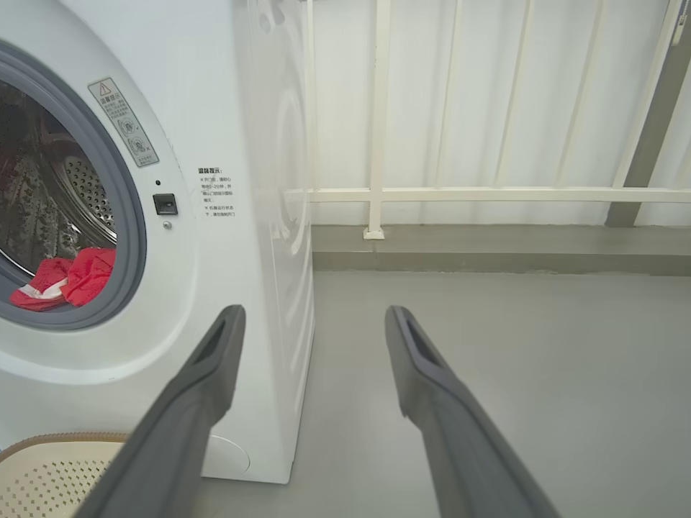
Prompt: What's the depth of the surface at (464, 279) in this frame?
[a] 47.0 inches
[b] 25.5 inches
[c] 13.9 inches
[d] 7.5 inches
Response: [a]

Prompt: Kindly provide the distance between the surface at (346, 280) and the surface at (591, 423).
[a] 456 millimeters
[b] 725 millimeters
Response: [b]

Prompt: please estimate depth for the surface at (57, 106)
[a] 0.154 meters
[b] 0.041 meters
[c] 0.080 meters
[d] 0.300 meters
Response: [d]

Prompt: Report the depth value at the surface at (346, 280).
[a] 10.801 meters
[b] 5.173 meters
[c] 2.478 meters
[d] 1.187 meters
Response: [d]

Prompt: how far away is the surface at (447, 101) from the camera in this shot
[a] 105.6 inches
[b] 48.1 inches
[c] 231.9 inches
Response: [b]

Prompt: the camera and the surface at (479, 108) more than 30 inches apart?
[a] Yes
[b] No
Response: [a]

